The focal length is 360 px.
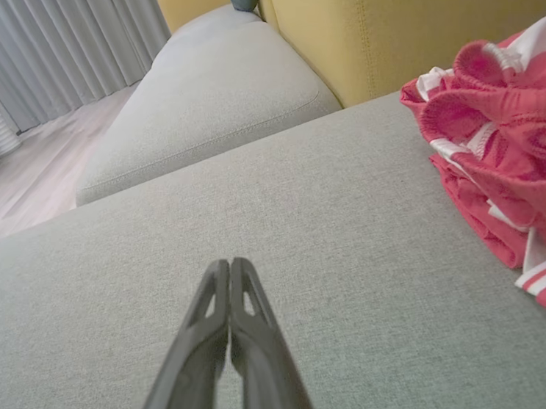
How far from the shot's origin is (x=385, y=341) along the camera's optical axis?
201 mm

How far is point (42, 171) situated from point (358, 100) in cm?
219.0

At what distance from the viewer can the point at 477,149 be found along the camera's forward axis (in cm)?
23.9

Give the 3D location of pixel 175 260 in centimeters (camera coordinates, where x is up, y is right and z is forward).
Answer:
(-4.8, -8.4, 30.2)

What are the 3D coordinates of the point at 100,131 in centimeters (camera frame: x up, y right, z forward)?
(52.0, -122.0, 248.3)

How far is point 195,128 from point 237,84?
0.540 ft

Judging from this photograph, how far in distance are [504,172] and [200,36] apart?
5.567 ft

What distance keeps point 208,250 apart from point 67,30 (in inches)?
155.14

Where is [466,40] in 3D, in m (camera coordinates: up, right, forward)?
(0.230, 0.270, 0.564)

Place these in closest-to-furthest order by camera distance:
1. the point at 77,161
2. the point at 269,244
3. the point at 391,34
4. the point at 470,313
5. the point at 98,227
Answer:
the point at 470,313
the point at 269,244
the point at 98,227
the point at 391,34
the point at 77,161

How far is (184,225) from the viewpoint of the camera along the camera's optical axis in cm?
34.4

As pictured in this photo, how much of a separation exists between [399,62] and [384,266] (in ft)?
1.42

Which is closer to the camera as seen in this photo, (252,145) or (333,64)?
(252,145)

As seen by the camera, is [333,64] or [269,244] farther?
[333,64]

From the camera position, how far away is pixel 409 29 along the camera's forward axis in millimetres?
552

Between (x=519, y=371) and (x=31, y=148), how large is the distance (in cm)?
344.6

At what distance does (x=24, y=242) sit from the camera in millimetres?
457

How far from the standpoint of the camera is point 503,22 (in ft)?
1.83

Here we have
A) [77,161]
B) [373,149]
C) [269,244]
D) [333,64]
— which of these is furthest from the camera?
[77,161]

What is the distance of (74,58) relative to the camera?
135.91 inches

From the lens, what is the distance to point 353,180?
32.1 centimetres

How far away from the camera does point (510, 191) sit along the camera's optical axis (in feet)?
0.68

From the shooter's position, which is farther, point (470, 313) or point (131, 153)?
point (131, 153)
